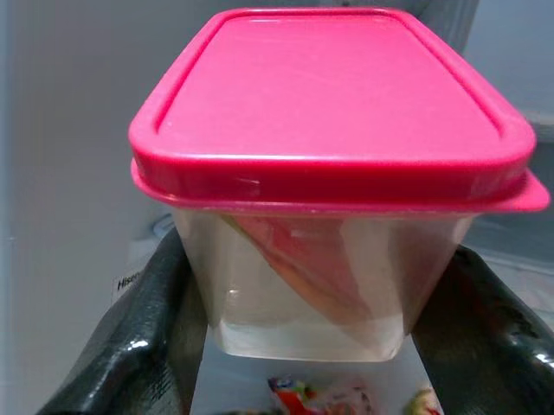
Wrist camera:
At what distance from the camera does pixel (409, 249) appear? Around 0.061 m
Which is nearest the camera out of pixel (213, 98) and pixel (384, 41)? Pixel (213, 98)
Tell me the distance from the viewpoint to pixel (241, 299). Around 0.075 m
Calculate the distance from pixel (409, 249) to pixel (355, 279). Around 0.012 m
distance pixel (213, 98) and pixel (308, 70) Around 0.021 m
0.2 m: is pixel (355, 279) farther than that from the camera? No
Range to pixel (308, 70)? Around 0.071 m
